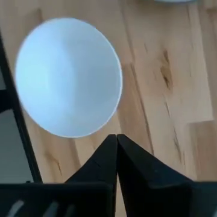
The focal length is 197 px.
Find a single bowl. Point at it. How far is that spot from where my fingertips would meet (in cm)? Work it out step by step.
Where the fingertips would meet: pixel (118, 142), depth ≈ 10.9 cm
Single bowl: pixel (69, 76), depth ≈ 30.8 cm
Forward = object depth − fingertip depth = 30.8 − 10.9 = 19.9 cm
Right of the fingertips ≈ -5.9 cm
Down from the fingertips ≈ -7.0 cm
Total distance = √(forward² + right² + down²) = √(19.9² + (-5.9)² + (-7.0)²) = 21.9 cm
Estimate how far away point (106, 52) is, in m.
0.276
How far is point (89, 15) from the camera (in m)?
0.295
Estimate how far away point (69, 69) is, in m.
0.304
